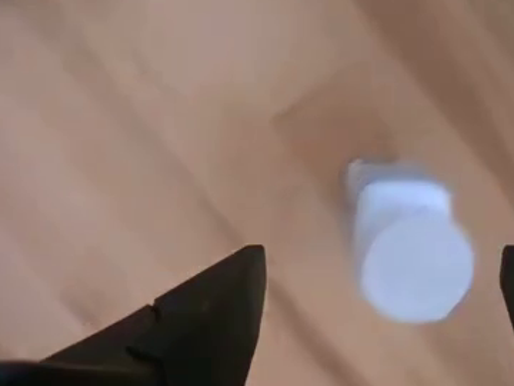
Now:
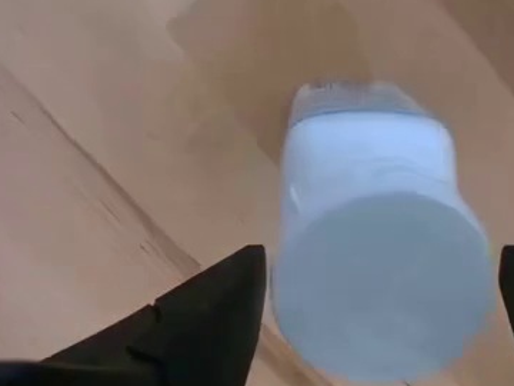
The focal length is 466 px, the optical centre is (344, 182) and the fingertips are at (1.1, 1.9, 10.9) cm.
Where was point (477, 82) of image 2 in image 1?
[462, 157]
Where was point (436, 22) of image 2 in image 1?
[436, 121]
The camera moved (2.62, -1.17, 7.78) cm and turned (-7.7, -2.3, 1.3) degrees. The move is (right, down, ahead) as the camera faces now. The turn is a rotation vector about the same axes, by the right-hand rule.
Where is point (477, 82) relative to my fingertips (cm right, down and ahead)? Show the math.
In image 1: (462, 157)
Lens distortion: small
With the camera's turn undone = (462, 157) rotated by (7.7, 2.3, -1.3) degrees = (483, 90)
Parallax in y = 90 − 82 = 8 px, too small to triangulate
Depth by eye ≈ 15.0 cm
Right of the camera = (x − centre x) × depth / focal length = (477 − 344) × 15.0 / 466 = 4.3 cm
Down from the camera = (y − centre y) × depth / focal length = (82 − 182) × 15.0 / 466 = -3.2 cm
Offset = (right, down, depth) − fingertips = (4.3, -3.2, 15.0) − (1.1, 1.9, 10.9) = (3.2, -5.1, 4.1) cm
Would closing now pinch that exact spot? no
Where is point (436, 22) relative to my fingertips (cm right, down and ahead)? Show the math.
In image 1: (436, 121)
Lens distortion: small
With the camera's turn undone = (436, 121) rotated by (7.7, 2.3, -1.3) degrees = (456, 53)
Parallax in y = 53 − 22 = 31 px
Pixels from centre = 53 − 182 = -129 px
Depth = (focal length × move down − pixels from centre × move ahead) / parallax = (466 × (-1.17) − (-129) × 7.78) / 31 = (-545.22 − (-1003.62)) / 31 = 458.4 / 31 = 14.8 cm
Right of the camera = (x − centre x) × depth / focal length = (436 − 344) × 14.8 / 466 = 2.9 cm
Down from the camera = (y − centre y) × depth / focal length = (22 − 182) × 14.8 / 466 = -5.1 cm
Offset = (right, down, depth) − fingertips = (2.9, -5.1, 14.8) − (1.1, 1.9, 10.9) = (1.8, -7.0, 3.9) cm
Would closing now pinch that exact spot? no
